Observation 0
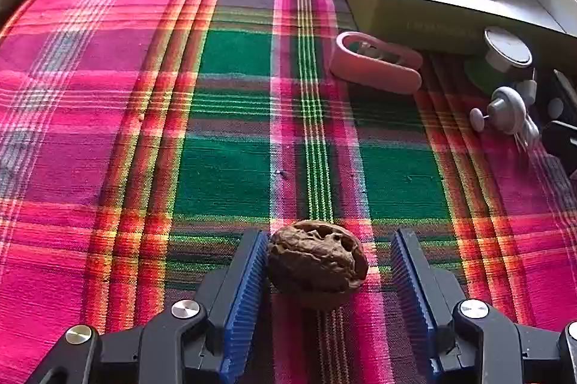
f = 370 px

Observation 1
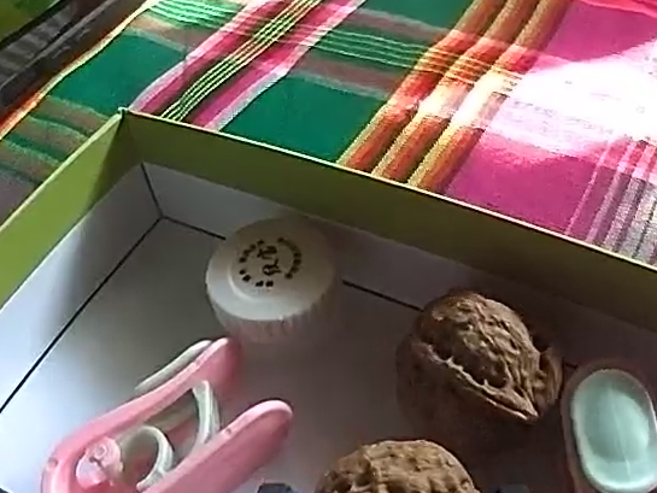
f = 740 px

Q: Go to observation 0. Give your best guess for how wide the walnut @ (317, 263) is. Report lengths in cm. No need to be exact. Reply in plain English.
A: The real-world width of the walnut @ (317, 263) is close to 3 centimeters.
